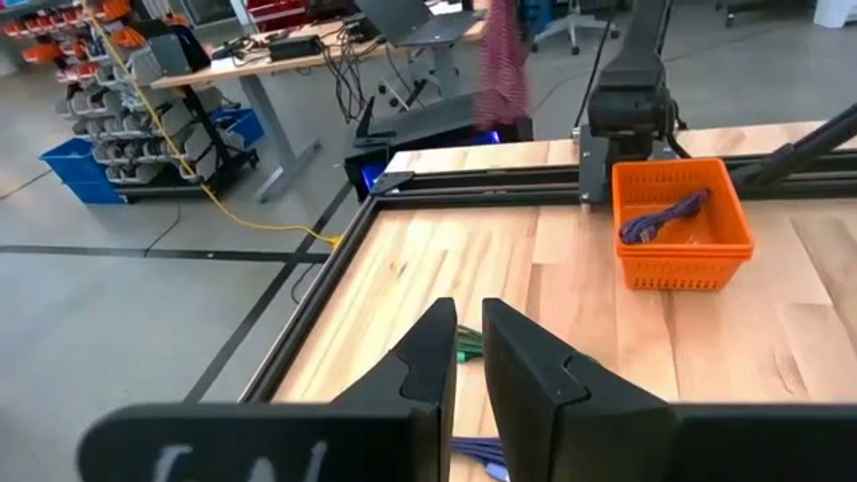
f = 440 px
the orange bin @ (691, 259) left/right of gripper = Right
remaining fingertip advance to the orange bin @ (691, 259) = 0.276 metres
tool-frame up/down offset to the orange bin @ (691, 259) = Down: 0.093 metres
